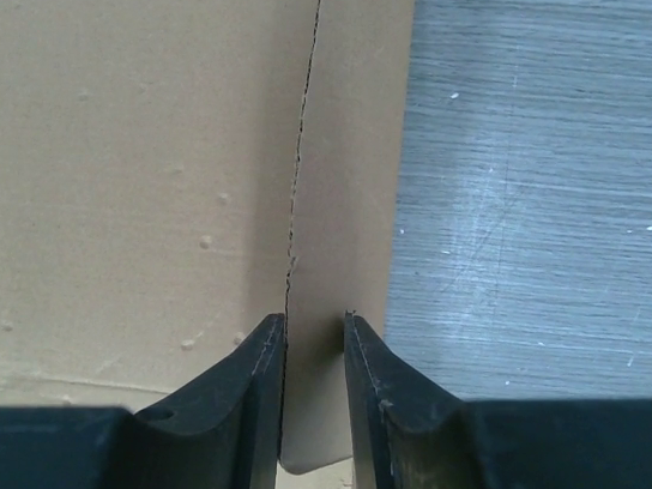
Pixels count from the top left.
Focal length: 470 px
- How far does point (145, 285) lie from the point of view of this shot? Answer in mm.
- 171 mm
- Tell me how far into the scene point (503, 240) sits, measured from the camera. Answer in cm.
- 20.5 cm
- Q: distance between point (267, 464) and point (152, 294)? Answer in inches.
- 3.7 in
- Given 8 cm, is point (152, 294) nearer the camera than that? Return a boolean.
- false
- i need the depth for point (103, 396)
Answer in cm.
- 17.3 cm
